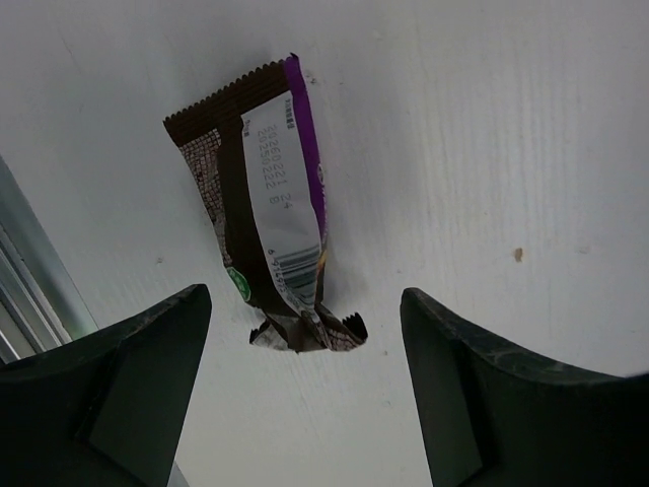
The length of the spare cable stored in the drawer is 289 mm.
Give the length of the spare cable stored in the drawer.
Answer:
289 mm
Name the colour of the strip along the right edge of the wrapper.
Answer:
The strip is purple.
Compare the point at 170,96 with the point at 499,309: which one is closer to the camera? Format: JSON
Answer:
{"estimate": "point at 170,96"}
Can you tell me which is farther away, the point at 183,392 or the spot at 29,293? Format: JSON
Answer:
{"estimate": "spot at 29,293"}
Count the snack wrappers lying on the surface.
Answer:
One
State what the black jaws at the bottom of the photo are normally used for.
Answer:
Gripping and picking up objects
